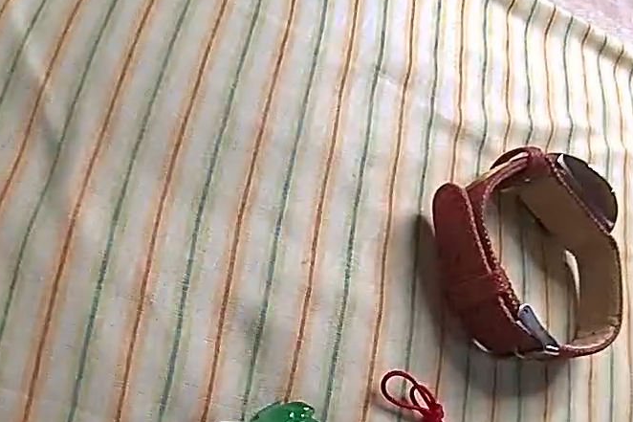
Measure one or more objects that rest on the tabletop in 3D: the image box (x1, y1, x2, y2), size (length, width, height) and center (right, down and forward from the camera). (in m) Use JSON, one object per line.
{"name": "brown leather watch", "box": [432, 148, 623, 359], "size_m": [0.059, 0.056, 0.019], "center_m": [0.060, 0.012, 0.153]}

